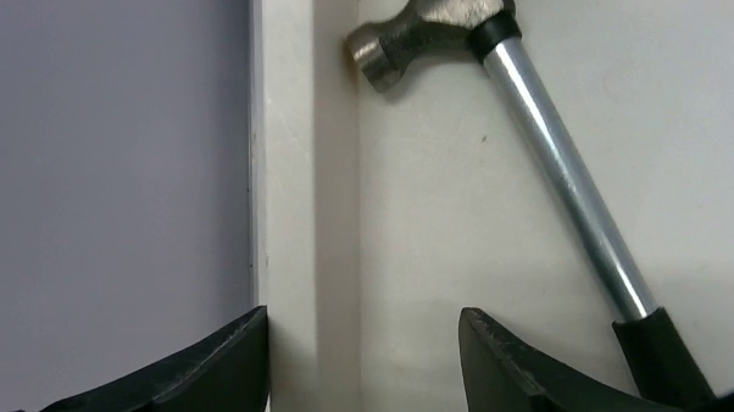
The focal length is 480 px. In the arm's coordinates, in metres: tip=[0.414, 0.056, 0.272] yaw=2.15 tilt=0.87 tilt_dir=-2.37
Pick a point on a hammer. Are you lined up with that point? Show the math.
Hammer: pixel (459, 10)
Going straight down, the gripper lands at: (376, 311)
Offset right in the picture ≈ 0.028 m
Offset up in the picture ≈ 0.089 m
Picture right, in the arm's axes = (cos(yaw), sin(yaw)) = (cos(2.15), sin(2.15)) = (-0.547, 0.837)
Picture up, in the arm's axes = (-sin(yaw), cos(yaw)) = (-0.837, -0.547)
Move = offset right × picture right + offset up × picture up = 0.028 × (-0.547, 0.837) + 0.089 × (-0.837, -0.547) = (-0.090, -0.025) m
Goal = tip + move = (0.414, 0.056) + (-0.090, -0.025) = (0.324, 0.031) m
Length of the move = √((-0.090)² + (-0.025)²) = 0.093 m
Lined up (within 0.02 m)? 0.093 ≥ 0.02, so no
